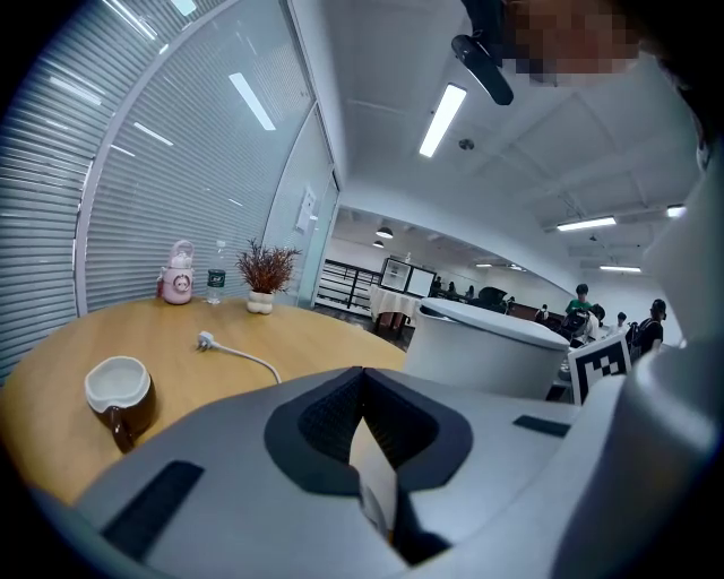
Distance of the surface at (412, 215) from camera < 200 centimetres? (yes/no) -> No.
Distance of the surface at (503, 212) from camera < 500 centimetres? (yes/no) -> Yes.
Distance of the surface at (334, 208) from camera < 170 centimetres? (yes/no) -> No.
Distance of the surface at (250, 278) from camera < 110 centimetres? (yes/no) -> Yes.
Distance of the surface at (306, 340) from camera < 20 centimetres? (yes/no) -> No.
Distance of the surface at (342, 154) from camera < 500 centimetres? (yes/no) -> Yes.
